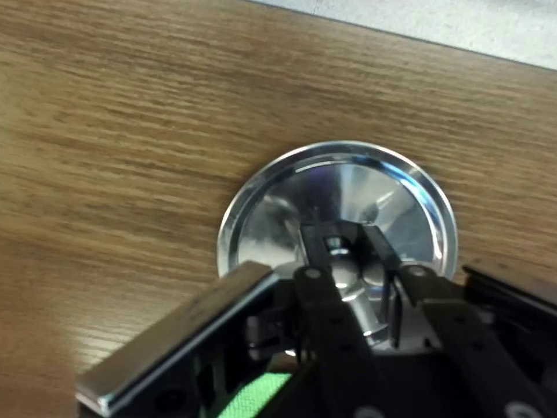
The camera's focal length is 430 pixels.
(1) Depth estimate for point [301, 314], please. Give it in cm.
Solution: I'd estimate 10.8 centimetres.
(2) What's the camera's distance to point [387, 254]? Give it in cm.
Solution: Roughly 14.4 centimetres.
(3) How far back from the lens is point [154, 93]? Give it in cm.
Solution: Approximately 16.0 centimetres.
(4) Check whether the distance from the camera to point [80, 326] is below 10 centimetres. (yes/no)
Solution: No
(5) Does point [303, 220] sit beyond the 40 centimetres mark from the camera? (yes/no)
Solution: No
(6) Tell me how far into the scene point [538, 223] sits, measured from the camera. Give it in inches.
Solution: It's 7.2 inches away.
